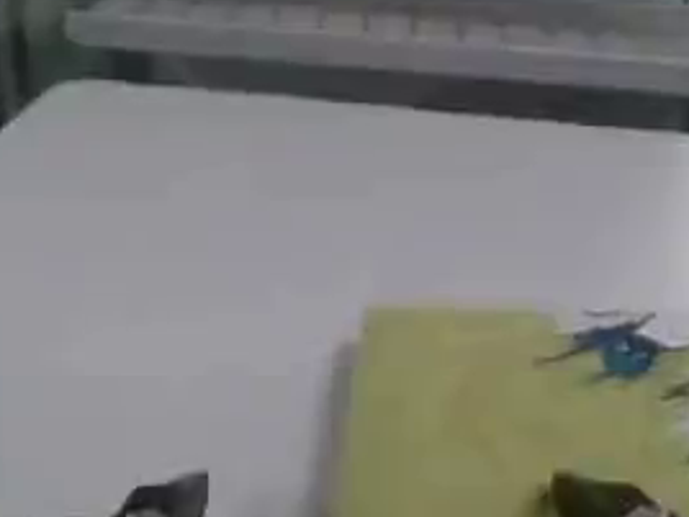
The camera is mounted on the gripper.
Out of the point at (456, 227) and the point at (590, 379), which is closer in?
The point at (590, 379)
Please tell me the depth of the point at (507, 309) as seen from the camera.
33.7 cm
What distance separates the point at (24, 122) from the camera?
50.1 cm
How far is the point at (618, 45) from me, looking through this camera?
108.0 cm
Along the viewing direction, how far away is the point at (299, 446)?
25.9 cm
